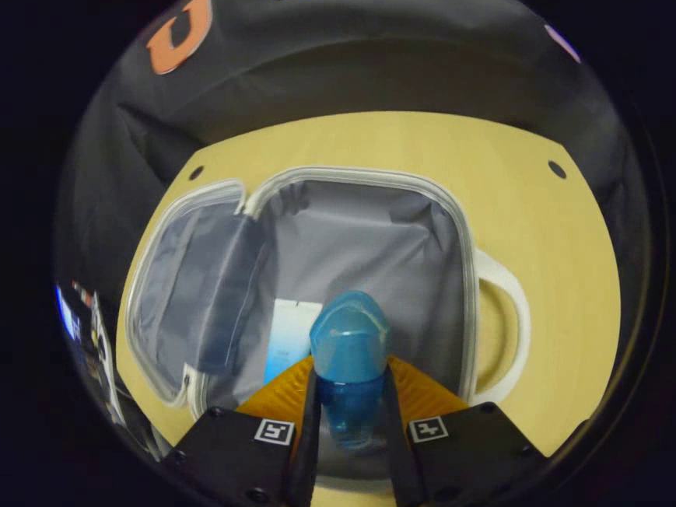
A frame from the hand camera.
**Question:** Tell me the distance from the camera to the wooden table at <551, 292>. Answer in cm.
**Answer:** 22.5

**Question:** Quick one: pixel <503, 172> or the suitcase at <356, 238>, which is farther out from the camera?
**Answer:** pixel <503, 172>

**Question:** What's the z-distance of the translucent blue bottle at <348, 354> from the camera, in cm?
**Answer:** 9.9

